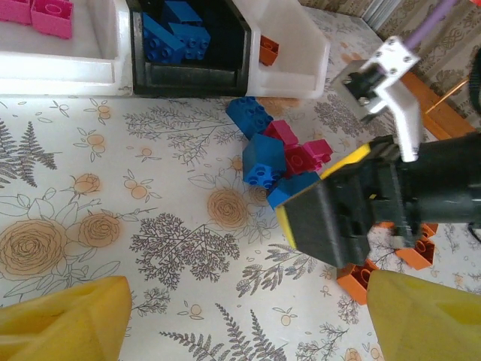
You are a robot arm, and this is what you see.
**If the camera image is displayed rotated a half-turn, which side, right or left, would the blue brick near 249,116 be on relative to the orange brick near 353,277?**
right

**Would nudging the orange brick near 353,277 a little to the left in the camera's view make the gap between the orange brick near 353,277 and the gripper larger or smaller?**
smaller

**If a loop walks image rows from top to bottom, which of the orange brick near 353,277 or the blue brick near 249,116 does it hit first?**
the blue brick

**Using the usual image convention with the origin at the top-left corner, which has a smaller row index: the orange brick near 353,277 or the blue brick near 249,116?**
the blue brick

